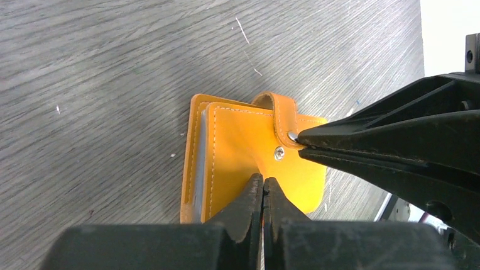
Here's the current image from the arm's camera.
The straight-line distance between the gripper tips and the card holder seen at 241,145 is 2.4 cm.
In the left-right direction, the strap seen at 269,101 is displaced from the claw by 0.4 cm to the right.
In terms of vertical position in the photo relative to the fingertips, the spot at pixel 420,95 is further up.
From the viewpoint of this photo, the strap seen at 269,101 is 16.6 cm away.
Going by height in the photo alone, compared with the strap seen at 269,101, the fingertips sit lower.
